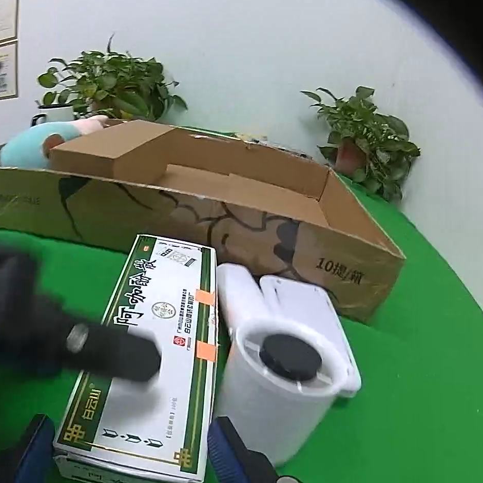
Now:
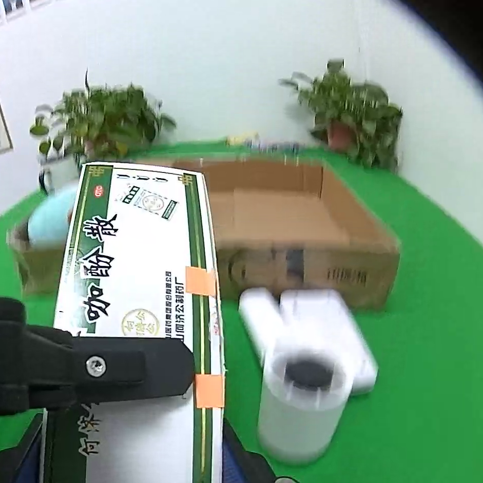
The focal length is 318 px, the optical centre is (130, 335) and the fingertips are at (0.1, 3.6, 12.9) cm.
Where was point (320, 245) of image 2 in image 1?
[318, 227]
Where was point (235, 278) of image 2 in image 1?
[214, 242]
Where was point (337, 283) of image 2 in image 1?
[328, 277]
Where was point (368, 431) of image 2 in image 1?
[344, 440]
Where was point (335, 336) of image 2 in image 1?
[321, 330]
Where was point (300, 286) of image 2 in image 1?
[284, 273]
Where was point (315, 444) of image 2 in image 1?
[289, 442]
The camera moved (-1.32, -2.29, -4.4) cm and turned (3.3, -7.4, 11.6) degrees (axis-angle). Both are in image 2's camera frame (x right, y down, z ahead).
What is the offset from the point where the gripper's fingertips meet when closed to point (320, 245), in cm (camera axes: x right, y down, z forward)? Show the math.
Match in image 1: (318, 227)
Lens distortion: too large to triangulate
Depth ≈ 23.2 cm
Right of the camera ≈ 16.4 cm
Down from the camera ≈ -7.9 cm
From the fingertips = (right, down, depth) - fingertips = (16.4, -7.9, 23.2) - (0.1, 3.6, 12.9) = (16.3, -11.5, 10.3) cm
Between the fingers? no
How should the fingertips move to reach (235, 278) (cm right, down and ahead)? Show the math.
Match in image 1: (214, 242)
Lens distortion: too large to triangulate
Depth ≈ 28.0 cm
Right of the camera ≈ 9.8 cm
Down from the camera ≈ -5.3 cm
From the fingertips = (right, down, depth) - fingertips = (9.8, -5.3, 28.0) - (0.1, 3.6, 12.9) = (9.7, -8.9, 15.1) cm
Between the fingers? no
